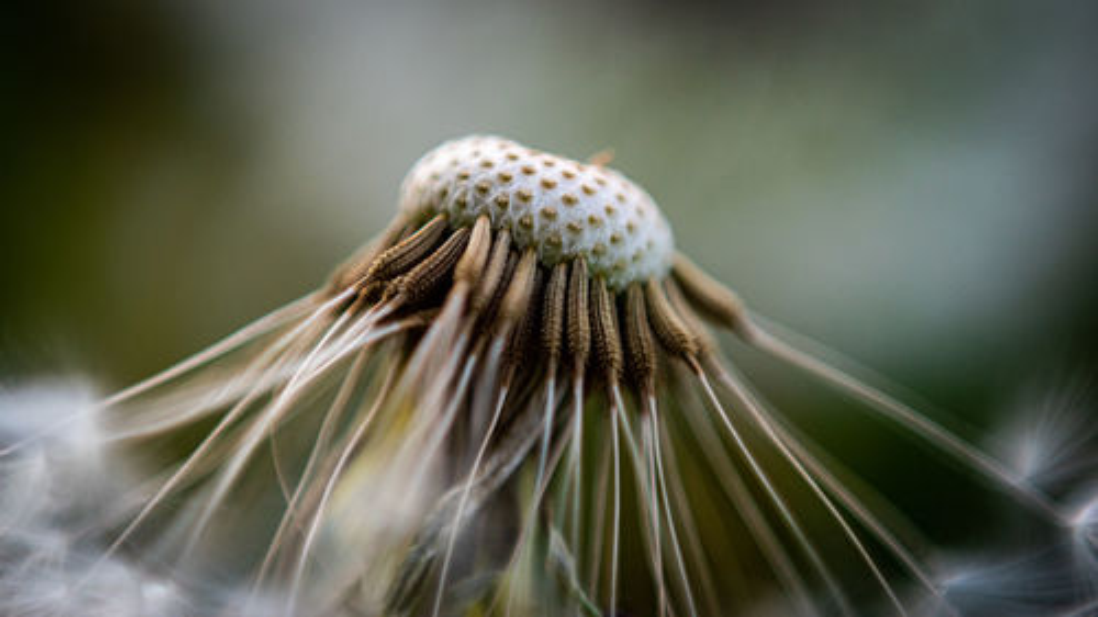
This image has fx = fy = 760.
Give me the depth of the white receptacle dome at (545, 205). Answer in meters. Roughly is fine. 0.03 meters.
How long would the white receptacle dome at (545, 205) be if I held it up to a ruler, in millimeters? 12 millimeters.
